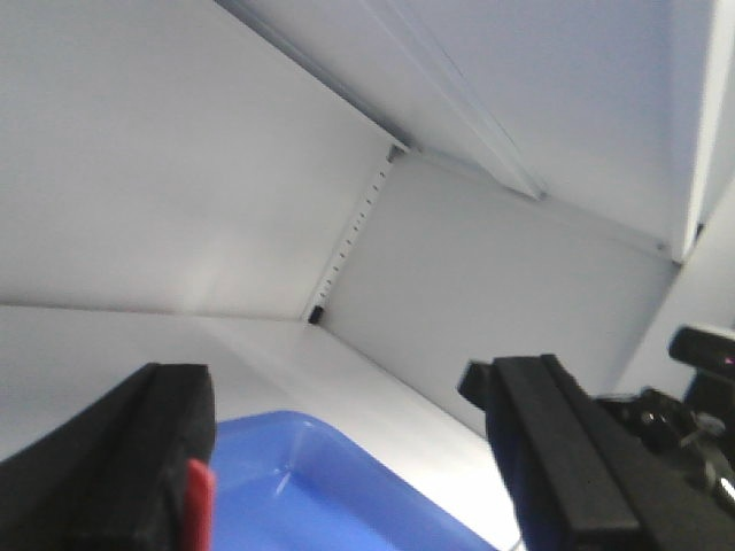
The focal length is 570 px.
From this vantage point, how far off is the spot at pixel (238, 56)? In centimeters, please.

The spot at pixel (238, 56) sits about 47.8cm away.

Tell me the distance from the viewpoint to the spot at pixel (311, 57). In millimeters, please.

It's roughly 506mm from the lens.

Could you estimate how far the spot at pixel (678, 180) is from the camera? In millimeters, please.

280mm, roughly.

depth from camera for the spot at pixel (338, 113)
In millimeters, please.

Close to 613mm.

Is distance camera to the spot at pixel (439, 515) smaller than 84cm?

Yes

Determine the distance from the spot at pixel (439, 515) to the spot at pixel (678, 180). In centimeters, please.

It's about 23.3cm.

